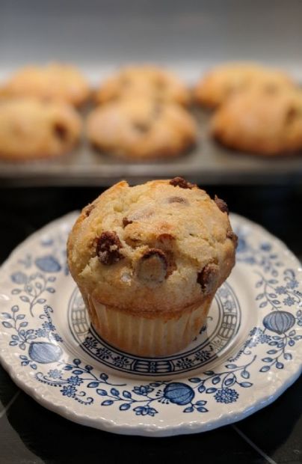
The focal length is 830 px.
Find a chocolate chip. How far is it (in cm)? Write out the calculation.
Pixel: (108, 248)
Edges: (107, 232), (111, 263)
Span in pixels = sqrt((111 - 107)^2 + (263 - 232)^2) = 31 px
Actual span ≈ 1.4 cm
Depth = focal length * actual span / span in pixels = 830 * 1.4 / 31 = 37.5 cm
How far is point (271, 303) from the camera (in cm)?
41.0
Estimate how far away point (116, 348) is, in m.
0.391
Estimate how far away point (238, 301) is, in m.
0.418
